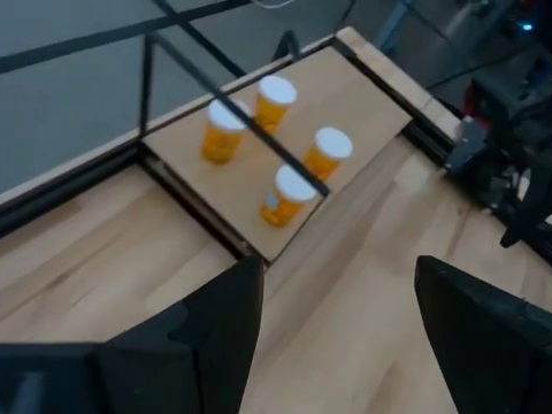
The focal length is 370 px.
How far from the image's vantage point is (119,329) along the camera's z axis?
359mm

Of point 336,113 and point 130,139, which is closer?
point 130,139

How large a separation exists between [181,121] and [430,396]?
0.44m

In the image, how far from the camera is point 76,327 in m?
0.35

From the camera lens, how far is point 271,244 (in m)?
0.41

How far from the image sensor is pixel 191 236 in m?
0.43

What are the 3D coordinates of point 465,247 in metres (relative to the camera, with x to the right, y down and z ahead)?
(0.307, 0.066, 0.577)

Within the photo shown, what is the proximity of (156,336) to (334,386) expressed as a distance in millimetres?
383

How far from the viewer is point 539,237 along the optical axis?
2.033 ft

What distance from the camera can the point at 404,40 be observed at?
2741mm

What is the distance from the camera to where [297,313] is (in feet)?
1.40

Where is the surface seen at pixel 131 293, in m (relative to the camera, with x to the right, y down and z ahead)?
(-0.141, 0.085, 0.379)

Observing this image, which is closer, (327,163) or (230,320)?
(230,320)

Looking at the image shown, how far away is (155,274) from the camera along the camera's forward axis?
1.301 ft

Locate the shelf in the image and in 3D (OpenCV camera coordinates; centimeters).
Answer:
(351,98), at (12.3, -17.7, 59.8)

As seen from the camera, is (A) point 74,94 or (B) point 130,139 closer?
(B) point 130,139

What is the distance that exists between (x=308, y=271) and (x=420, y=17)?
3.34m

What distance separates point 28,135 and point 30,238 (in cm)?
119.9
